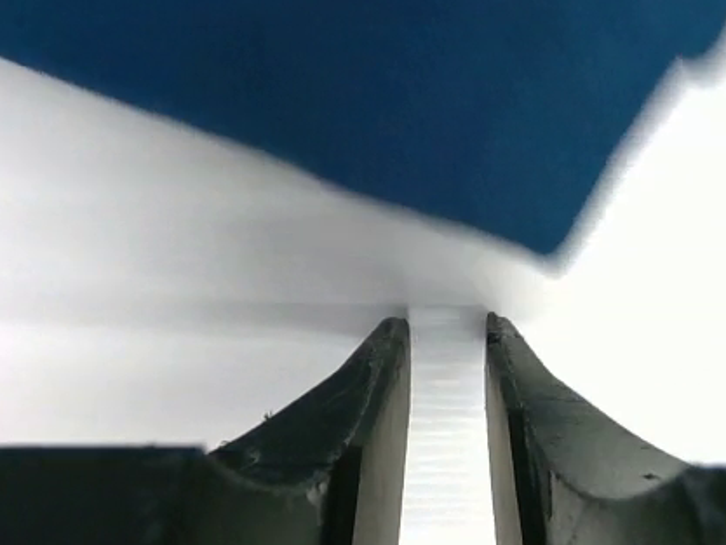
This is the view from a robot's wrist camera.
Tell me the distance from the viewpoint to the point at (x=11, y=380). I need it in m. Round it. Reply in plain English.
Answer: The point at (x=11, y=380) has a depth from the camera of 0.16m.
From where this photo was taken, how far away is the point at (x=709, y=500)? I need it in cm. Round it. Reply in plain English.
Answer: The range from the camera to the point at (x=709, y=500) is 3cm.
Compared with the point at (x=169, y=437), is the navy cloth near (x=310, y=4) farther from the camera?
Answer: no
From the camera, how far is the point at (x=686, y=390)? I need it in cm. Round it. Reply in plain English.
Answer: Measured from the camera, the point at (x=686, y=390) is 16cm away.
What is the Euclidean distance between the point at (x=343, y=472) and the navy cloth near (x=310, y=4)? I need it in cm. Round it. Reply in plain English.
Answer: The actual distance between the point at (x=343, y=472) and the navy cloth near (x=310, y=4) is close to 8cm.
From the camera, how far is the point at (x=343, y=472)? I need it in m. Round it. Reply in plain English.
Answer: Seen from the camera, the point at (x=343, y=472) lies at a depth of 0.07m.
